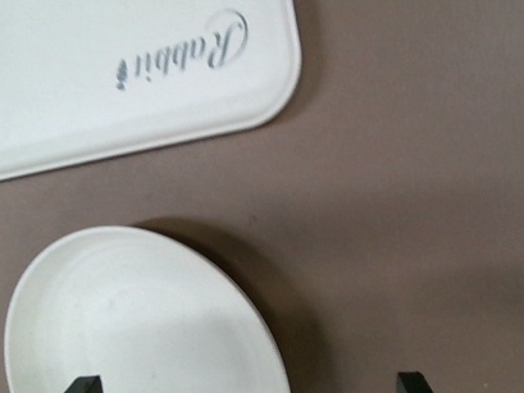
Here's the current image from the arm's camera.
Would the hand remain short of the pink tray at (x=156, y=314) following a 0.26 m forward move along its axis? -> no pink tray in this image
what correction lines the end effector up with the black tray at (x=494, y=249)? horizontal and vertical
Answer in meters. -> not in this picture
